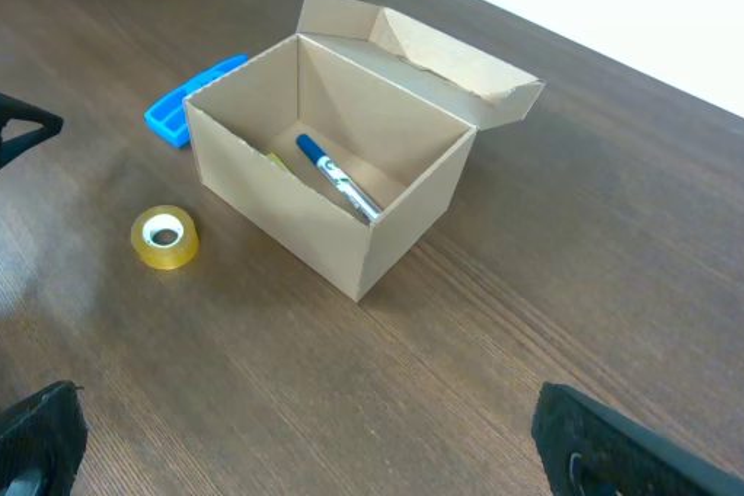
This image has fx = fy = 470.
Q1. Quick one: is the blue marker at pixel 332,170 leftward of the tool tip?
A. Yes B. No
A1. B. No

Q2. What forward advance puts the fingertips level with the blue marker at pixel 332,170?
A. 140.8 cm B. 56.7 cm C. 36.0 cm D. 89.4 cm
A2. C. 36.0 cm

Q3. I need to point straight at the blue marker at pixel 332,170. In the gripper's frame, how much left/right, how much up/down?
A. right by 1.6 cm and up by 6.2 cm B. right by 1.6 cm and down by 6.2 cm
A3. B. right by 1.6 cm and down by 6.2 cm

